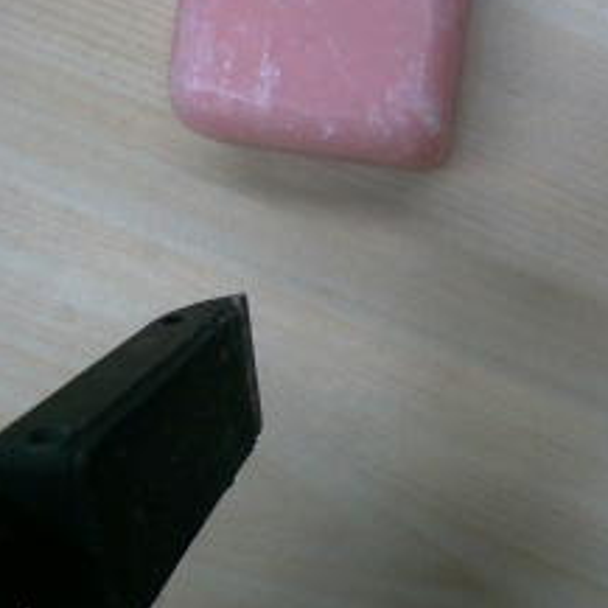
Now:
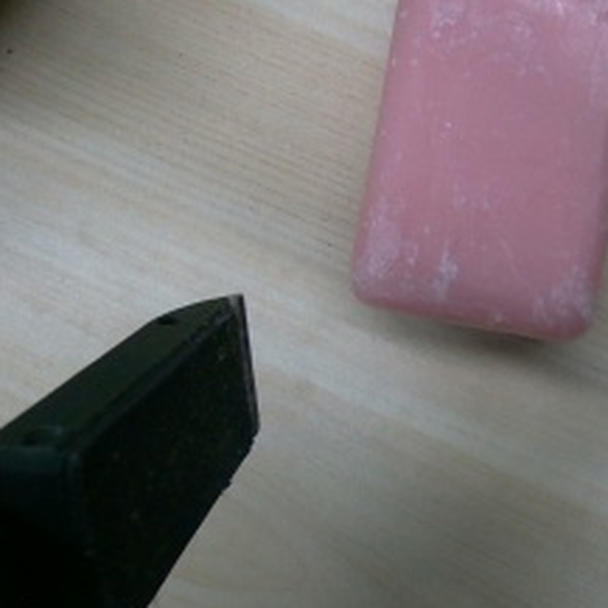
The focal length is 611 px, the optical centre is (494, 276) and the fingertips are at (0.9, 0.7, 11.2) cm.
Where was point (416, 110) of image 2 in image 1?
out of view
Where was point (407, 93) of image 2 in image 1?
out of view
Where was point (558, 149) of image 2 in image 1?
out of view
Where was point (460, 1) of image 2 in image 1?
out of view
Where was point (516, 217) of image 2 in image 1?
[343, 11]
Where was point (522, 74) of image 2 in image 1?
out of view
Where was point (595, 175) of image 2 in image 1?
out of view
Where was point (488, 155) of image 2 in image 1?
out of view
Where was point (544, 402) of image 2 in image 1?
[417, 256]
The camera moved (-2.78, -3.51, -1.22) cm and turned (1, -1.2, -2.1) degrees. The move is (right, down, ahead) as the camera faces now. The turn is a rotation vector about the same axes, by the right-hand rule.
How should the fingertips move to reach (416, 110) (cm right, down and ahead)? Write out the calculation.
Match in image 1: out of view, so can't triangulate
Depth by eye ≈ 12.3 cm
Right of the camera = (x - centre x) * depth / focal length = (416 - 494) * 12.3 / 611 = -1.6 cm
Down from the camera = (y - centre y) * depth / focal length = (110 - 276) * 12.3 / 611 = -3.3 cm
From the fingertips = (right, down, depth) - fingertips = (-1.6, -3.3, 12.3) - (0.9, 0.7, 11.2) = (-2.5, -4.0, 1.1) cm
Would the fingertips close on that exact spot? no
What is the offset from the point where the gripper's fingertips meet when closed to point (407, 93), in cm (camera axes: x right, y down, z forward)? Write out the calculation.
Match in image 1: out of view, so can't triangulate
Depth by eye ≈ 12.3 cm
Right of the camera = (x - centre x) * depth / focal length = (407 - 494) * 12.3 / 611 = -1.8 cm
Down from the camera = (y - centre y) * depth / focal length = (93 - 276) * 12.3 / 611 = -3.7 cm
From the fingertips = (right, down, depth) - fingertips = (-1.8, -3.7, 12.3) - (0.9, 0.7, 11.2) = (-2.7, -4.4, 1.1) cm
Would the fingertips close on that exact spot? no
